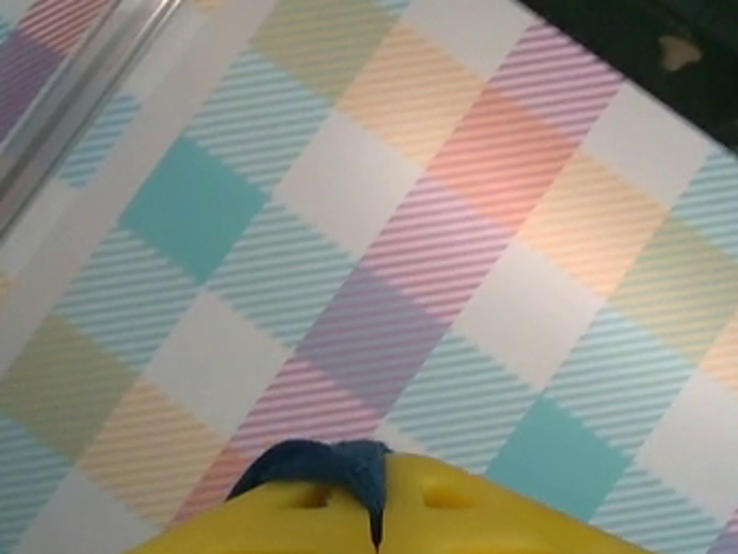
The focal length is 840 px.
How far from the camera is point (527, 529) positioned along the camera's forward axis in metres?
0.075

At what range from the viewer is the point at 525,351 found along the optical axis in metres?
0.658

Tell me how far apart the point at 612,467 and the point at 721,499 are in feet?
0.285

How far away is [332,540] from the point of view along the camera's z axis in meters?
0.074

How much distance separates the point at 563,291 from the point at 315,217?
0.201 m

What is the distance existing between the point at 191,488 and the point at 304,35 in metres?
0.365

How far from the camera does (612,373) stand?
65.8cm

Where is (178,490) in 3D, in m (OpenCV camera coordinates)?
(-0.148, 0.165, 0.673)

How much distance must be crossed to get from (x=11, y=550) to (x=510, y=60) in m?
0.547

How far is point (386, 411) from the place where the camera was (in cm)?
66.4

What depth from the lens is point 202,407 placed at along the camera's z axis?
668mm

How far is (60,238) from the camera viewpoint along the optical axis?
2.166 feet

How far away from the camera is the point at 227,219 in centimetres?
65.7

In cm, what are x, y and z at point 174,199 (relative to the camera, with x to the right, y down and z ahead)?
(-15.2, -6.1, 65.6)

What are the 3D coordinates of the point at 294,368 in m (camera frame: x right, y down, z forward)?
(-0.058, 0.070, 0.664)

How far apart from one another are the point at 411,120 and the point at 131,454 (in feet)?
1.115

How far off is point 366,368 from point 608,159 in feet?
0.815

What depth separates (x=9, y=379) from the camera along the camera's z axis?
0.669 meters
